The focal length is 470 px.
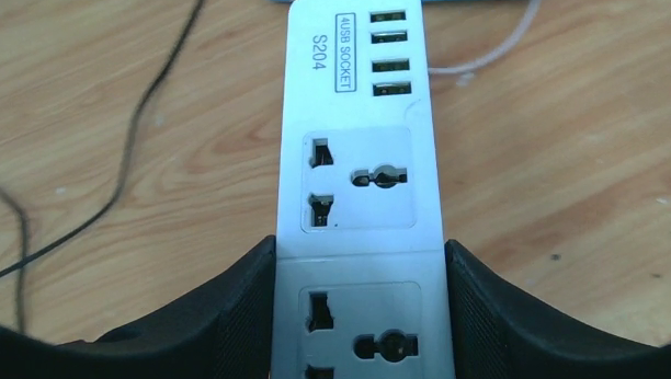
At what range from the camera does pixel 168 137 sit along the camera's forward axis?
261mm

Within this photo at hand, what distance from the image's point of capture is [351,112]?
0.152 meters

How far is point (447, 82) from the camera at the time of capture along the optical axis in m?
0.236

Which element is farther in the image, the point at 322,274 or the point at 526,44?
the point at 526,44

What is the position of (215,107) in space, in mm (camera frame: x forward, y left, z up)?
(261, 64, 44)

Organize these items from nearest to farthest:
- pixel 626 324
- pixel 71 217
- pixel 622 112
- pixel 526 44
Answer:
pixel 626 324
pixel 622 112
pixel 526 44
pixel 71 217

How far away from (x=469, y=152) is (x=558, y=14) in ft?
0.295

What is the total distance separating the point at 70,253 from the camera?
250mm

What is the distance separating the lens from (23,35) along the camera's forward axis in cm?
30.9

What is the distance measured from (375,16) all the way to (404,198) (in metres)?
0.072

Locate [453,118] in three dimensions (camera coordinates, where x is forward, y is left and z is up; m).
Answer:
(0.229, -0.058, 0.035)

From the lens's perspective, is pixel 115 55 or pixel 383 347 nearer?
pixel 383 347

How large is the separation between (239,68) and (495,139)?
0.470 ft

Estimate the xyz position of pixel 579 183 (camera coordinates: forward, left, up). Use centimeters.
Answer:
(20.6, -11.0, 0.3)

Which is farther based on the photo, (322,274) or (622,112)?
(622,112)

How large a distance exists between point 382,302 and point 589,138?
0.145 metres

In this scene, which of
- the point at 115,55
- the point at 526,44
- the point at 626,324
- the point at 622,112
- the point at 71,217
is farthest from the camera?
the point at 115,55

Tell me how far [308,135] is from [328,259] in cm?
4.1

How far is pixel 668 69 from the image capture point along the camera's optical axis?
0.214m

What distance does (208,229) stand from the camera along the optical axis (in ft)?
0.781

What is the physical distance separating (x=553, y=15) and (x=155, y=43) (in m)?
0.223

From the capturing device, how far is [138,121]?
0.881 ft

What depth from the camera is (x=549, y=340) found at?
0.072 metres
